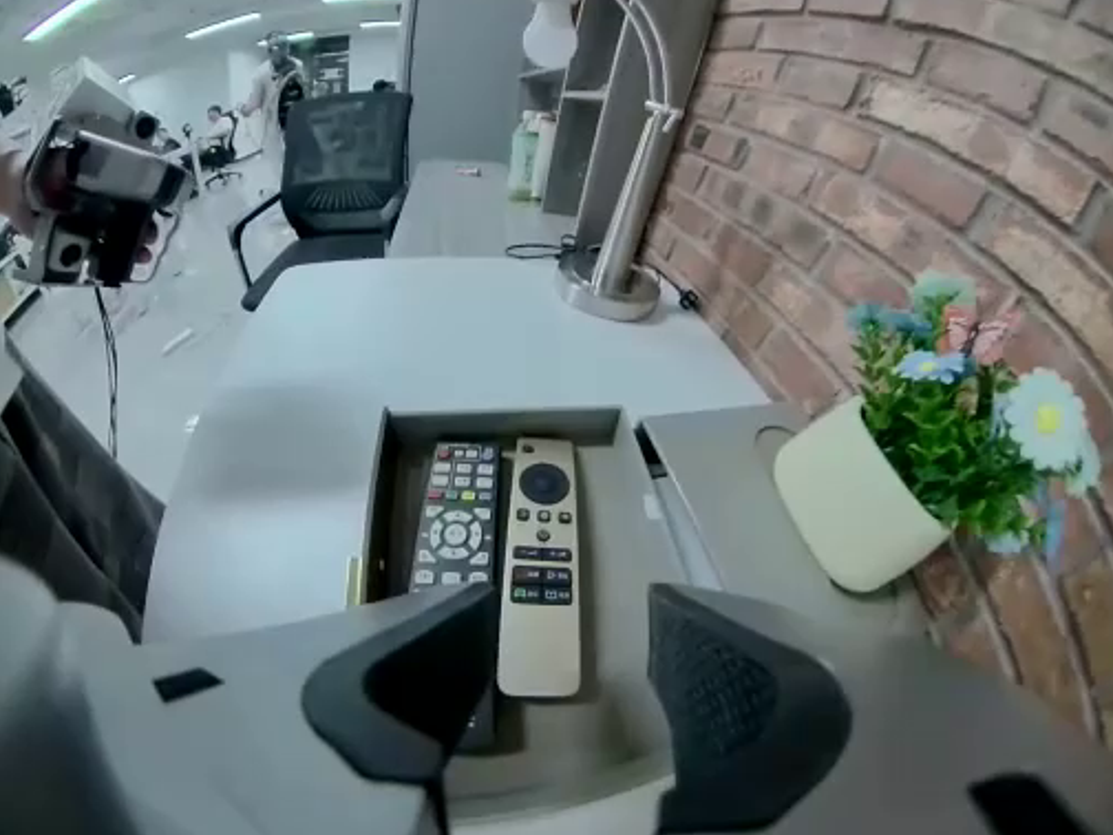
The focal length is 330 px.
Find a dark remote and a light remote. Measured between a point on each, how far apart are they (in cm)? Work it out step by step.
Dark remote: pixel (451, 520), depth ≈ 19.1 cm
Light remote: pixel (542, 573), depth ≈ 18.0 cm
Gap in the image plane ≈ 6.1 cm
Depth gap = 19.1 − 18.0 = 1.1 cm
Straight-line distance = √(gap in the image plane² + depth gap²) = √(6.1² + 1.1²) = 6.2 cm
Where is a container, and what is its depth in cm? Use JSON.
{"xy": [500, 418], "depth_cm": 23.7}
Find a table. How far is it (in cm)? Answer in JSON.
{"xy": [297, 372], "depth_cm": 26.4}
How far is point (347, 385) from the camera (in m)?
0.267
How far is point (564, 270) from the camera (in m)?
0.426
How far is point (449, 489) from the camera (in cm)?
20.6
